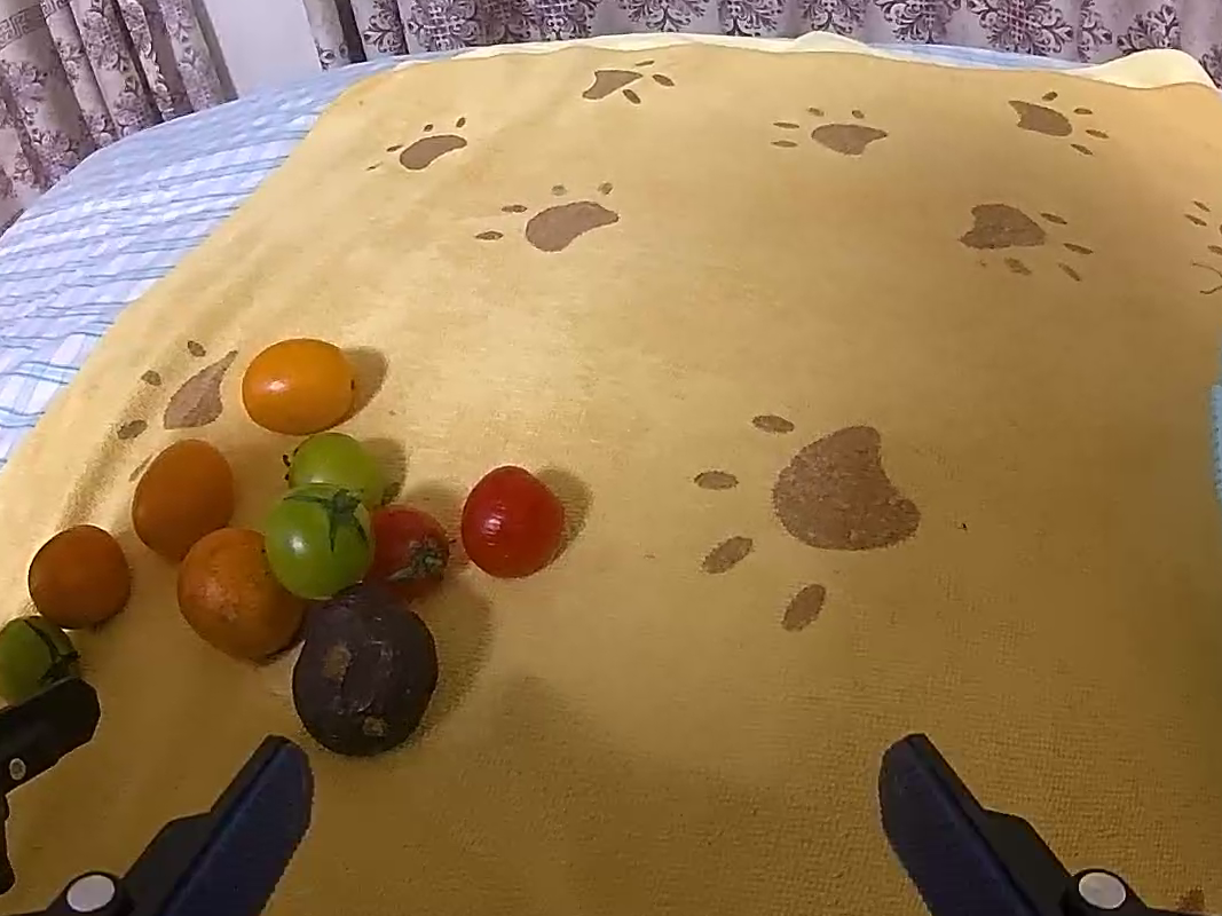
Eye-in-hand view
What's the minimum gripper opening that fits around the red tomato (centimetres)?
2.8 cm.
distance camera the red tomato
In centimetres, please.
17.7 cm.
